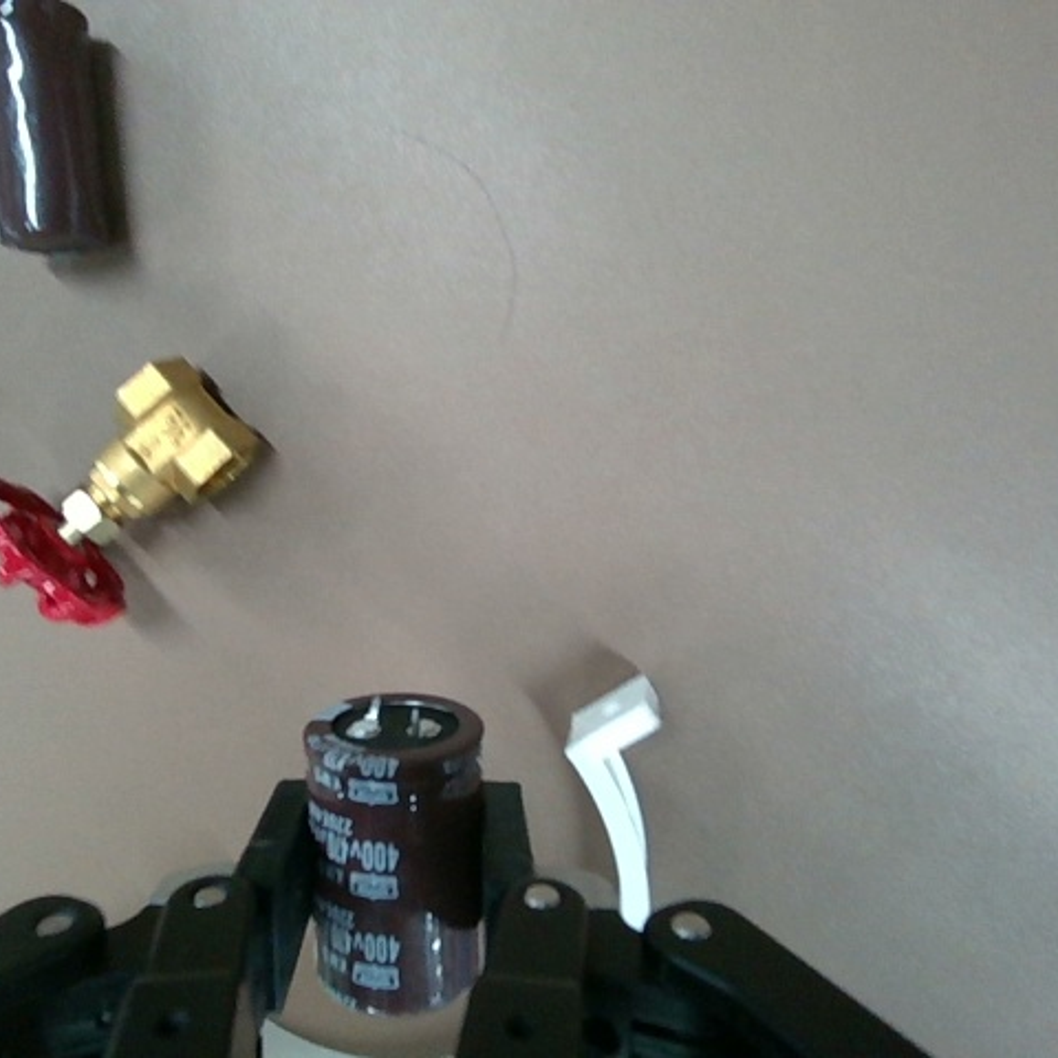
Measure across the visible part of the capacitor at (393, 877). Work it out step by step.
Physical size ≈ 5.1 cm
Edge pixels: (393, 695), (393, 1015)
Apparent size = 1015 - 695 = 320 px
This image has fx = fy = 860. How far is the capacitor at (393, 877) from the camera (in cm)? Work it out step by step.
Distance from the camera = focal length · physical size / apparent size = 860 · 5.1 / 320 = 13.7 cm
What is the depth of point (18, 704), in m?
0.282
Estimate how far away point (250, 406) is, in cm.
25.3
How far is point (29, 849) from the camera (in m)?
0.290
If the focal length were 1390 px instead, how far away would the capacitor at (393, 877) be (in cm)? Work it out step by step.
Distance from the camera = focal length · physical size / apparent size = 1390 · 5.1 / 320 = 22.2 cm
